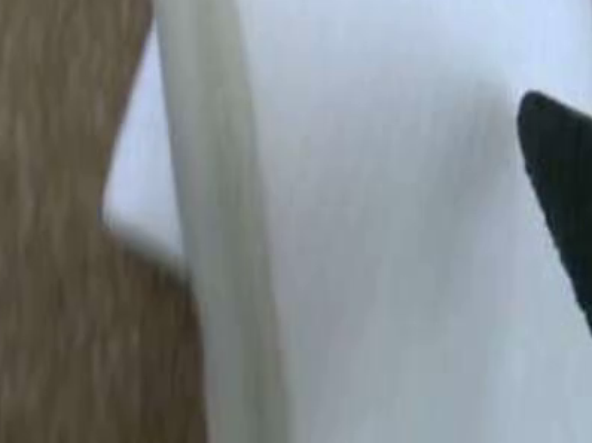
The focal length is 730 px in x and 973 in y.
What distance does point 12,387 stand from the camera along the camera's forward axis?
5.11 inches

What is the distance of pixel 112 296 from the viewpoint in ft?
0.453

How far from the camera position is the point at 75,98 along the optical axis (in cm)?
13.7

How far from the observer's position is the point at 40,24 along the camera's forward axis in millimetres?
135

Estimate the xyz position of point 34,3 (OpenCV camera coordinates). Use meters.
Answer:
(-0.051, -0.032, 0.134)

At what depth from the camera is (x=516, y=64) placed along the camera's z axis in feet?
0.529

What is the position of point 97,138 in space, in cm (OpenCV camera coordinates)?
(-3.9, -1.2, 13.8)

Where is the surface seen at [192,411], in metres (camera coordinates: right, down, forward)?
(-0.021, 0.028, 0.144)

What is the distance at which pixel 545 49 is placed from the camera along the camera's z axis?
6.52 inches

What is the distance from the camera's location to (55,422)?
0.132 m

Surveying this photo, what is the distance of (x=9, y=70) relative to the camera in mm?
132

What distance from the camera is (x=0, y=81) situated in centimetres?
13.1
